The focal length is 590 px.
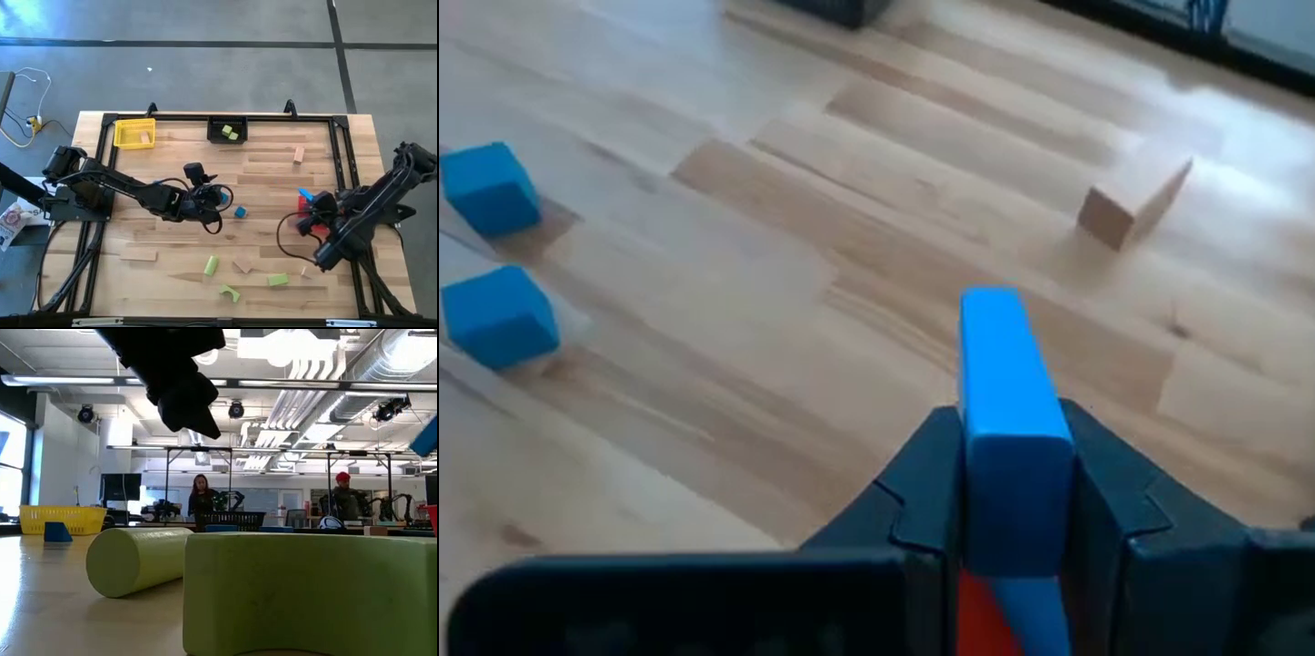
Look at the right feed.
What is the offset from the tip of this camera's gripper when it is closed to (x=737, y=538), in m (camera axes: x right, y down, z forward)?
(-0.078, 0.067, 0.139)

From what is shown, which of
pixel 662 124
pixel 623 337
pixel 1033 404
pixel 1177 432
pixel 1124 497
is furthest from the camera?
pixel 662 124

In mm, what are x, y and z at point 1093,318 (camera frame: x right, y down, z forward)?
(112, -5, 295)

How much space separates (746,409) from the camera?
275 mm

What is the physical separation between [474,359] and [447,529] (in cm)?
7.6

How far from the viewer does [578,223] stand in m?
0.330

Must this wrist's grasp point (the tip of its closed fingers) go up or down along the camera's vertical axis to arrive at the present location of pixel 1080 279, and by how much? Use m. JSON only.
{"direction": "up", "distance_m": 0.045}

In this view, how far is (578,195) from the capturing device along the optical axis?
339mm

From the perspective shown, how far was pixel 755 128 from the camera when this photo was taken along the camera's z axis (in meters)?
0.366

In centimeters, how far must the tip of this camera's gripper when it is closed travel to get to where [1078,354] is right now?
19.4

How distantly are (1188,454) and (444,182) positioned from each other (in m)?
0.374

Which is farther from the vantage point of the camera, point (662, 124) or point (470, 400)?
point (662, 124)

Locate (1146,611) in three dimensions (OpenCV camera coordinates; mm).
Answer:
(25, 26, 51)

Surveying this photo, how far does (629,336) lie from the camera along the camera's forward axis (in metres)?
0.295

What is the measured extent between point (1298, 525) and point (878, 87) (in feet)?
1.105

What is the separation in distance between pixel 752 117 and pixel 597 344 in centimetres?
16.6

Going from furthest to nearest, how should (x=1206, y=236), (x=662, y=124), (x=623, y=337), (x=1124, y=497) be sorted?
(x=662, y=124), (x=1206, y=236), (x=623, y=337), (x=1124, y=497)

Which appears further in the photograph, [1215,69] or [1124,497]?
[1215,69]

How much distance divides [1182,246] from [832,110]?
22.6cm

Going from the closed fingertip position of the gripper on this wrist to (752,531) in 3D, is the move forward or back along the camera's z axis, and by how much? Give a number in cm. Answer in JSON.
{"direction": "forward", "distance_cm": 14.1}

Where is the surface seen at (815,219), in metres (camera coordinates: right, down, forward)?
(-0.032, -0.059, 0.330)

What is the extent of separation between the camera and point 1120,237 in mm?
309

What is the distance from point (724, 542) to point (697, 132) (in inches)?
9.40

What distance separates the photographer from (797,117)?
0.370 metres

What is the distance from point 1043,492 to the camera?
0.080 meters

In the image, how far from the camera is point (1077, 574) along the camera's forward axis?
7.2 centimetres

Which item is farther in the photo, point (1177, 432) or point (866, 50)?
point (866, 50)
